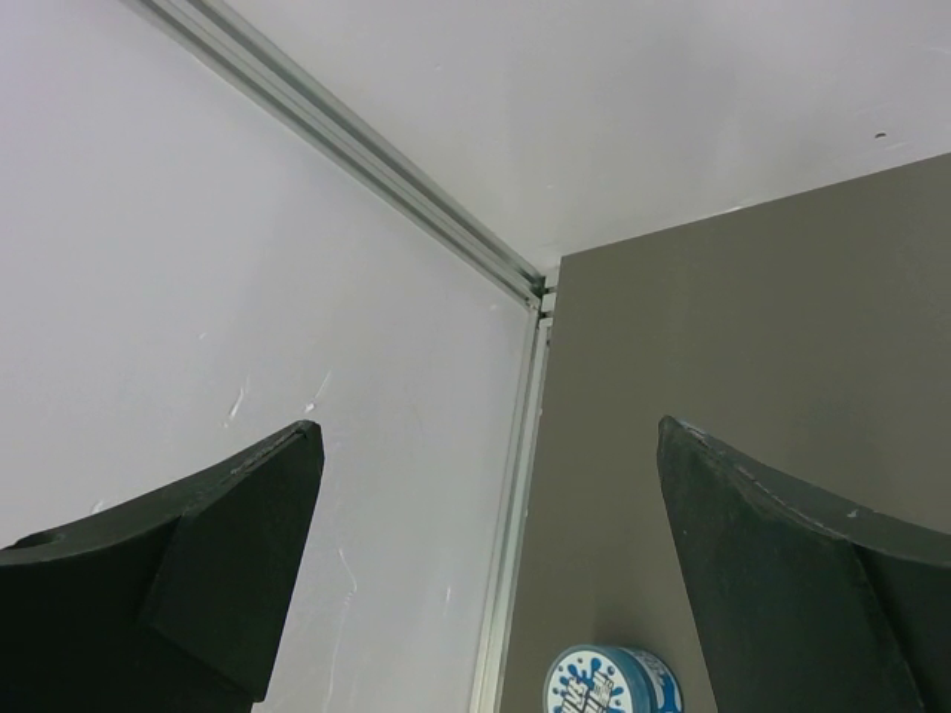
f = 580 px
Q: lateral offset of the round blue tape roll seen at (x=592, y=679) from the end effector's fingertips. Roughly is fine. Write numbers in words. Seven centimetres right
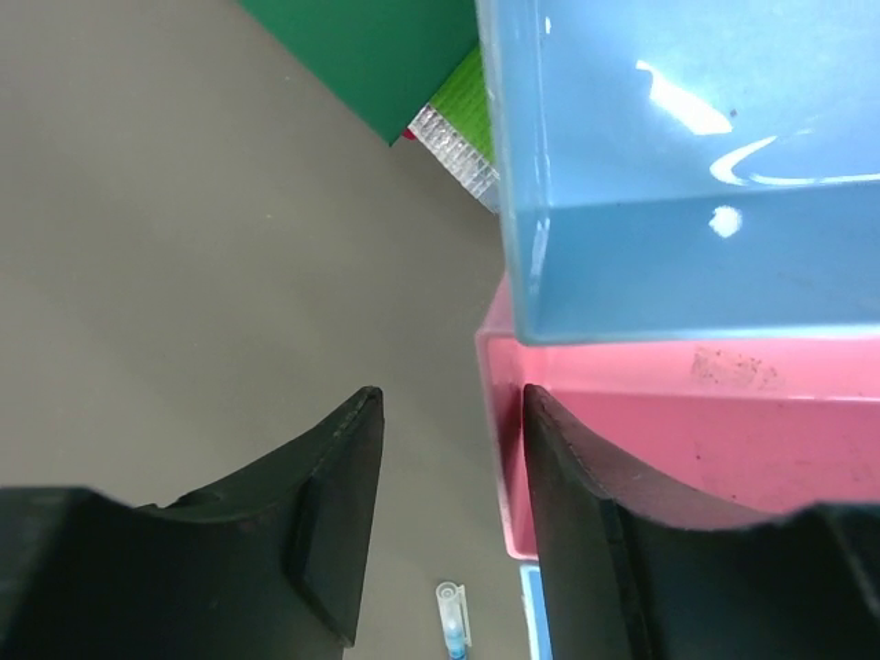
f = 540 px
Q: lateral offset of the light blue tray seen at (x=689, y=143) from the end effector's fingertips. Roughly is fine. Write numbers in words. Six centimetres right
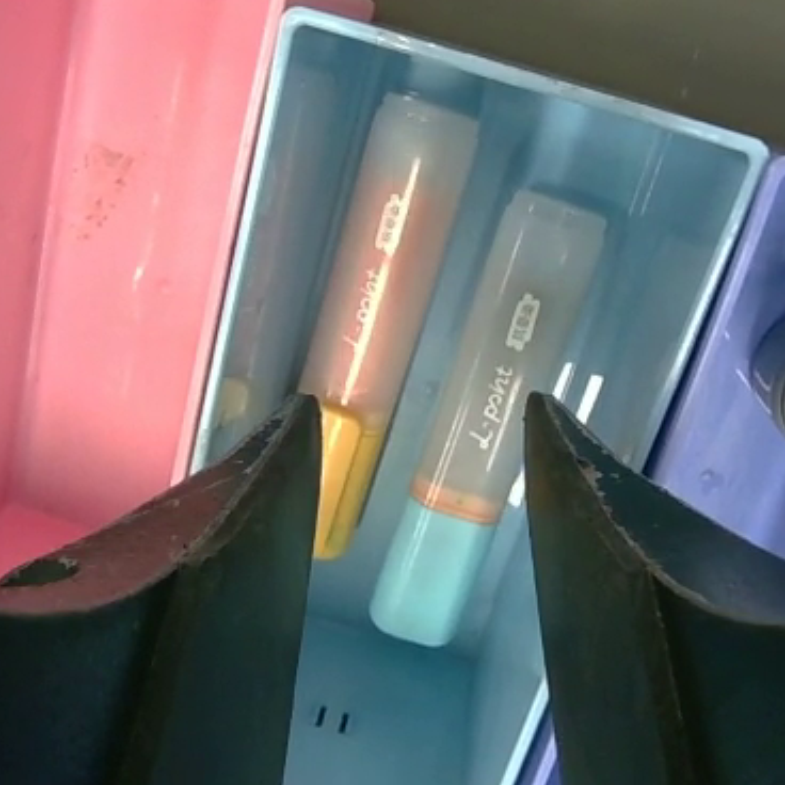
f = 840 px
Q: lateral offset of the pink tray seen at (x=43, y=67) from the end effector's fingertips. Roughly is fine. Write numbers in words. Nine centimetres left
